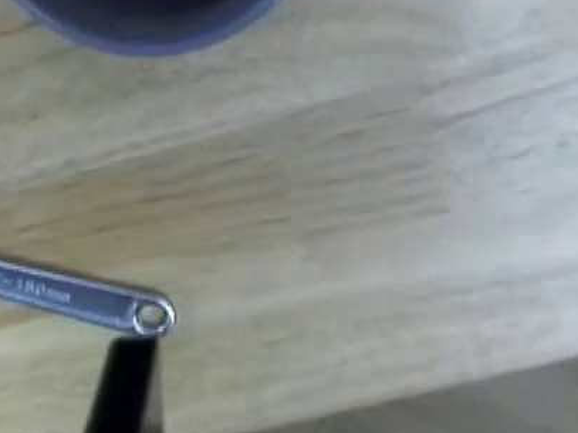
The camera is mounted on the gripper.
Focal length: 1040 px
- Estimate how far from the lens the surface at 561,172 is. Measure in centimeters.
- roughly 37.6 cm
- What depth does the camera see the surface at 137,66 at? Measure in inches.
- roughly 14.4 in
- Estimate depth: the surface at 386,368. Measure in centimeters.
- roughly 40.2 cm
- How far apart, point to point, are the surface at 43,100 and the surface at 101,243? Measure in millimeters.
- roughly 57 mm
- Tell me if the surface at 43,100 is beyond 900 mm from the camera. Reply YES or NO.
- NO
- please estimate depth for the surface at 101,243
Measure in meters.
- roughly 0.388 m
